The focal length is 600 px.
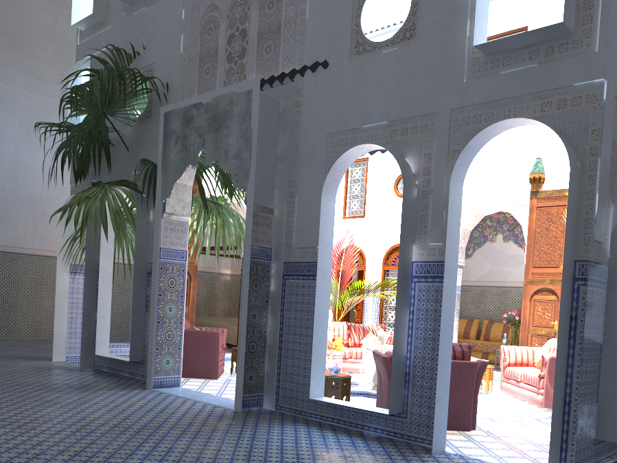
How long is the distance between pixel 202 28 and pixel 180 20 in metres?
0.36

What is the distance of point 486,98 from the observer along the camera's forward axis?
3524 mm

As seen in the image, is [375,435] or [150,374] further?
[150,374]

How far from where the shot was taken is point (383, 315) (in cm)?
941

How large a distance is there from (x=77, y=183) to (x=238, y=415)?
12.8ft

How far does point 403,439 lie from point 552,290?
4.81 meters

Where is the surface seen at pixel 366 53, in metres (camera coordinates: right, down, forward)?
(0.38, -1.15, 4.19)

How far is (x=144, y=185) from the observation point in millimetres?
5673

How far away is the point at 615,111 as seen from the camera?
3274mm

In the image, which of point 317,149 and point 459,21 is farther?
point 317,149

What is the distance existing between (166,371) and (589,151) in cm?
365

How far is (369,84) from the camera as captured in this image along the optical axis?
162 inches

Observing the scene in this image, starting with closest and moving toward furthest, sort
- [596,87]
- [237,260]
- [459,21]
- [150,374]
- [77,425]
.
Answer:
[596,87]
[77,425]
[459,21]
[150,374]
[237,260]

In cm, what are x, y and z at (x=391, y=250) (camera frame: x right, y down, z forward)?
(130, 30, 948)

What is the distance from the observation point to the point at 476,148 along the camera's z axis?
348 cm

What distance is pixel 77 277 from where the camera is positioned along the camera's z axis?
6922 mm

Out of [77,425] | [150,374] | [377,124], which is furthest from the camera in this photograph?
[150,374]

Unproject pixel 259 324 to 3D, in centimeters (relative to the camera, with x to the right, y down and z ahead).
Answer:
(-37, 69, 444)

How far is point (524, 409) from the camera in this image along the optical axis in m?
5.67

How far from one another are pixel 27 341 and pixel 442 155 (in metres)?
7.46

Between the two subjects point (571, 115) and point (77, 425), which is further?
point (77, 425)

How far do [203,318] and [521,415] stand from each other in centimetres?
654

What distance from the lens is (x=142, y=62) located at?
612 centimetres
